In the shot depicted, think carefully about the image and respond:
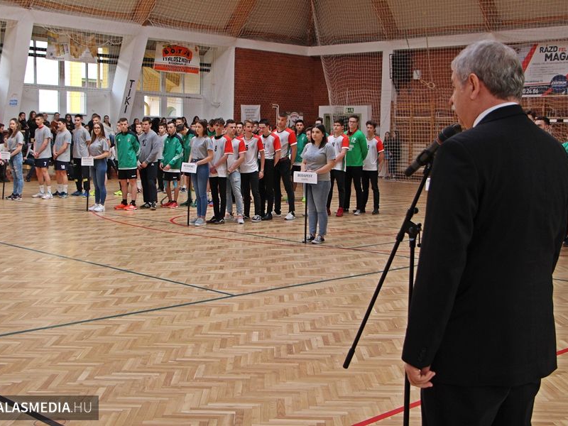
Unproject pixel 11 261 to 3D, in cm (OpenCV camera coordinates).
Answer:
(-326, 58, 809)

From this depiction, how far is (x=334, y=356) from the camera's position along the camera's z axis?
15.8 ft

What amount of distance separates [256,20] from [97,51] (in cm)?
590

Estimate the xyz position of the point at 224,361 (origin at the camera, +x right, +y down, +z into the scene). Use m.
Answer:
(-0.41, 1.01, 4.63)

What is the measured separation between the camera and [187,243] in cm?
979

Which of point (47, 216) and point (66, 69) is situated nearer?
point (47, 216)

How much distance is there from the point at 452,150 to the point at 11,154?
1411cm

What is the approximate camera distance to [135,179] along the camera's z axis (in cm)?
1387

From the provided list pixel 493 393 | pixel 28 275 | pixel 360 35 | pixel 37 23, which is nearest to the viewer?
pixel 493 393

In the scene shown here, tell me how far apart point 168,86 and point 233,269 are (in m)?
19.2

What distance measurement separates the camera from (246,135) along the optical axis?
12056mm

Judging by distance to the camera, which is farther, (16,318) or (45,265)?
(45,265)

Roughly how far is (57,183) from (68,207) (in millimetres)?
3502

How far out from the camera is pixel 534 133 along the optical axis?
2.04m

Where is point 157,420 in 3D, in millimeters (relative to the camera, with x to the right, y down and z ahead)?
(-677, 1110, 3625)

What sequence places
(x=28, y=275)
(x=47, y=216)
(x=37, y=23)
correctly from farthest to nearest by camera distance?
(x=37, y=23) > (x=47, y=216) > (x=28, y=275)

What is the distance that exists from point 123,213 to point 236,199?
2.69 metres

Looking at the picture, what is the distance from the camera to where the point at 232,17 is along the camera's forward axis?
24.3m

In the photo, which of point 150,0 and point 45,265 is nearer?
point 45,265

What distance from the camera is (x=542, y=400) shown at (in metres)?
4.07

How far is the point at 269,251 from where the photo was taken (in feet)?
30.2

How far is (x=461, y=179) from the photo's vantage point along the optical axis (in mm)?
1888

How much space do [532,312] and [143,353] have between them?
3.31 metres
